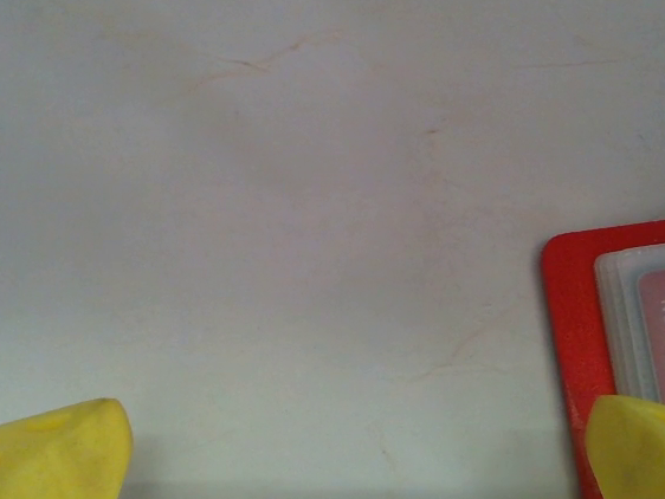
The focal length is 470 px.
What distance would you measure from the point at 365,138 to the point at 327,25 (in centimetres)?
3.3

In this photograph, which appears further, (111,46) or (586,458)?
(111,46)

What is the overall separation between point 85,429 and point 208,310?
0.039 metres

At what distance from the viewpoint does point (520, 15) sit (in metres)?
0.119

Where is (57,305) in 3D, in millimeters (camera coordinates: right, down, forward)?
(-69, 14, 119)

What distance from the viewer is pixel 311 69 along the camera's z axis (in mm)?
121

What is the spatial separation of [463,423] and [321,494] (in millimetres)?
37

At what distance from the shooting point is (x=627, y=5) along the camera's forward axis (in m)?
0.118

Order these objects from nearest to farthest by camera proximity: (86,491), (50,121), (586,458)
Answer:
(86,491)
(586,458)
(50,121)

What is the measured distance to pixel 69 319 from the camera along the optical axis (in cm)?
11.8

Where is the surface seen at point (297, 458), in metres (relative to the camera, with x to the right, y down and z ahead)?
(-0.008, 0.049, 0.110)

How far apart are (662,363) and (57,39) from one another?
0.170m

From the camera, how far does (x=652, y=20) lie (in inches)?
4.61

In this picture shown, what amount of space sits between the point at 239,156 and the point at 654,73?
0.357 feet

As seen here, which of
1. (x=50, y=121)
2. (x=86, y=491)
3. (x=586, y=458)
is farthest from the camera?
(x=50, y=121)

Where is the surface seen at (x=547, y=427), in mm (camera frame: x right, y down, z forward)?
(51, 42, 107)

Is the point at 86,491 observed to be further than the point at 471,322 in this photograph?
No

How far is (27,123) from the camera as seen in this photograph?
0.410 feet

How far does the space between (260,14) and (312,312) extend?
0.080 metres

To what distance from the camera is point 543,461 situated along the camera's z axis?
10.6 centimetres

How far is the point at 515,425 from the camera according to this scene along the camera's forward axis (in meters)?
0.108

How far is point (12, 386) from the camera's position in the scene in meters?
0.117

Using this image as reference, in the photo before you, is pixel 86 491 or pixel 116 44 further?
pixel 116 44
